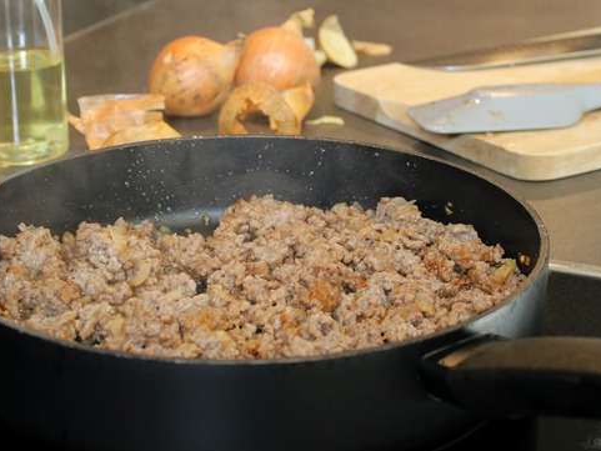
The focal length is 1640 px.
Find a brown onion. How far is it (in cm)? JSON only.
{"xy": [194, 74], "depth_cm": 105.2}
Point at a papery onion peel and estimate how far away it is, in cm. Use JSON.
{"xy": [266, 105], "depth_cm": 101.0}
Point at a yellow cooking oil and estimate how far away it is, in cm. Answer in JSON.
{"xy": [19, 106], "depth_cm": 97.0}
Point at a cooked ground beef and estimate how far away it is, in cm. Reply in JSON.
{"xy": [250, 282], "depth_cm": 79.1}
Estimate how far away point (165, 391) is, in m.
0.654
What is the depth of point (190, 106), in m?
1.070
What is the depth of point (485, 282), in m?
0.791
